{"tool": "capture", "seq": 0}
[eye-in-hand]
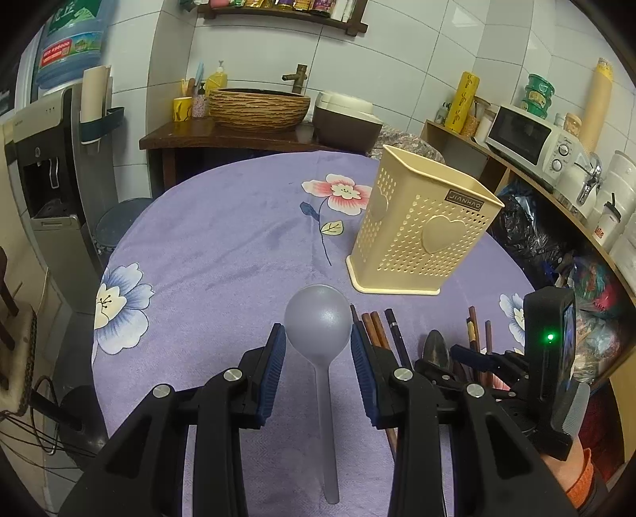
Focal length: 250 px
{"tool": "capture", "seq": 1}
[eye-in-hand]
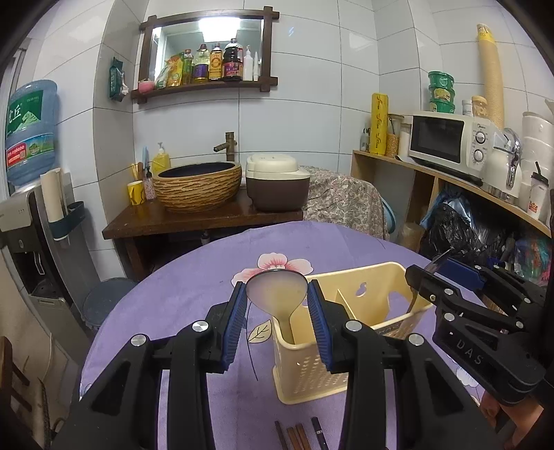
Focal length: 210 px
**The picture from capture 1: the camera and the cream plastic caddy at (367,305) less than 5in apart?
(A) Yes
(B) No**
B

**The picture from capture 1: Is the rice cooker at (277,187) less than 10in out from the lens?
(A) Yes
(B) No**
B

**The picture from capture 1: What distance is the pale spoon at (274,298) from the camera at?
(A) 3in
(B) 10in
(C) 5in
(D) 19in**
C

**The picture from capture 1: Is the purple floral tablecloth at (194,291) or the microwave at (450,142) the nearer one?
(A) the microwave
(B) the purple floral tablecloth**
B

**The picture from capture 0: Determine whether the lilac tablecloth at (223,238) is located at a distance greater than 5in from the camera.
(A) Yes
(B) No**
A

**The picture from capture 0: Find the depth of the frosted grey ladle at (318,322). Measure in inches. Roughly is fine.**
5in

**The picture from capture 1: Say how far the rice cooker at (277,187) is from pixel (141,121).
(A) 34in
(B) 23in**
A

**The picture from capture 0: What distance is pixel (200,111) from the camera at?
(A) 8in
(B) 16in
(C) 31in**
C

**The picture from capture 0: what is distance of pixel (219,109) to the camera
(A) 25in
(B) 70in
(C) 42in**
A

